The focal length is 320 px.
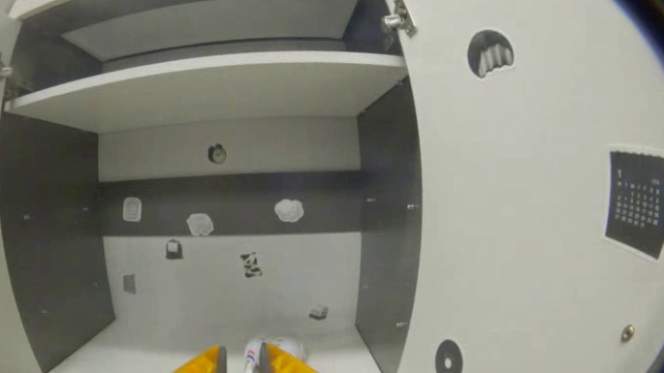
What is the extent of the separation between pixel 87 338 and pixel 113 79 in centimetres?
48.3

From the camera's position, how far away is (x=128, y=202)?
48.6 centimetres

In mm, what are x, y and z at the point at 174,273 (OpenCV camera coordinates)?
(-286, 184, 498)

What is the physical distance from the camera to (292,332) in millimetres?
513

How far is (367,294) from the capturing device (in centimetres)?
50.3

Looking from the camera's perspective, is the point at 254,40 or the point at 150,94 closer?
the point at 150,94

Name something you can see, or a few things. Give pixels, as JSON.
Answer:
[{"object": "calendar-like sticker", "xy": [637, 202]}]

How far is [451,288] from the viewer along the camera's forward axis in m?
0.227

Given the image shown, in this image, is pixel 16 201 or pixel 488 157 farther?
pixel 16 201

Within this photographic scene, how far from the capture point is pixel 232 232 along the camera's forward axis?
20.79 inches

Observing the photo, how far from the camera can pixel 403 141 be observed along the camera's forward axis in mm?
364

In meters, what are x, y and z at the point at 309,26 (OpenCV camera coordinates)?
(-0.017, -0.335, 0.506)

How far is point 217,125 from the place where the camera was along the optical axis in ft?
1.754

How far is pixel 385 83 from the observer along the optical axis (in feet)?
1.223

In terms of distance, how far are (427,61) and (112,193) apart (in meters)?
0.567

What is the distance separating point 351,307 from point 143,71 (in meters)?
0.559

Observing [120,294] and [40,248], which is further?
[120,294]

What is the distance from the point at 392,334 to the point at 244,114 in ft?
1.483
